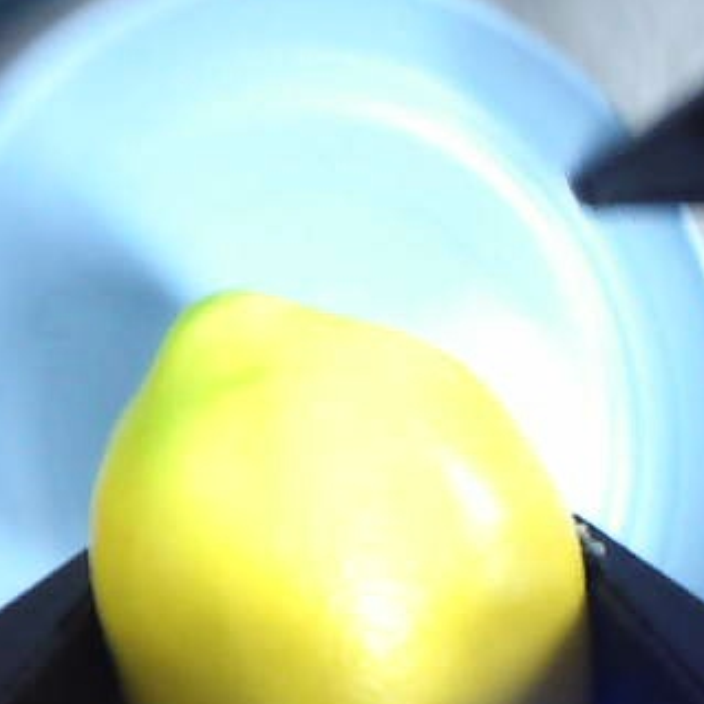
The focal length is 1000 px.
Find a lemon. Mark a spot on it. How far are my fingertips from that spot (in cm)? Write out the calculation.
Where the fingertips would meet: at (351, 552), depth ≈ 13.3 cm
Lemon: at (338, 568), depth ≈ 9.2 cm
Forward = object depth - fingertip depth = 9.2 - 13.3 = -4.1 cm
Right of the fingertips ≈ -0.1 cm
Down from the fingertips ≈ -0.7 cm
Distance = sqrt(forward^2 + right^2 + down^2) = sqrt((-4.1)^2 + (-0.1)^2 + (-0.7)^2) = 4.2 cm
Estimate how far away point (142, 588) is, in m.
0.097
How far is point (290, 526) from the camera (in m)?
0.093
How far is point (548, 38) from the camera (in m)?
0.403
